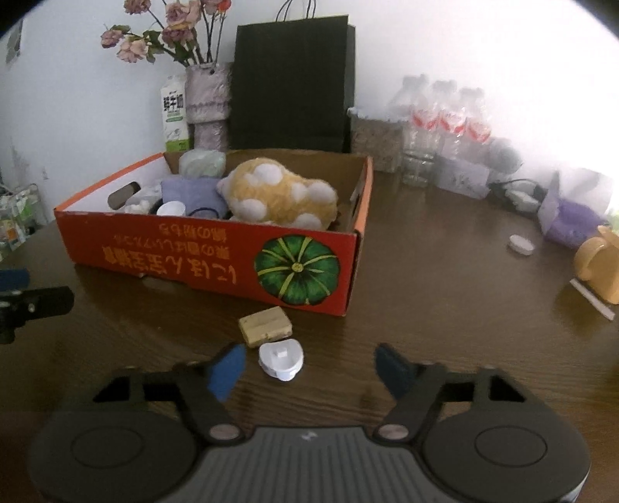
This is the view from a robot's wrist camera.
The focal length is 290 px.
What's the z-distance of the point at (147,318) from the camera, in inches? Maybe 8.2 inches.
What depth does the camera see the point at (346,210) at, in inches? It's 14.7 inches away.
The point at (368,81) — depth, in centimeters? 52.8 centimeters from the camera.
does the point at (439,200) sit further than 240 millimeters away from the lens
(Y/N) Y
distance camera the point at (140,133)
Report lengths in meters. Roughly 0.751 meters from the viewpoint.
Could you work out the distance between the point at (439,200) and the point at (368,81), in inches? Straight line: 13.2 inches.
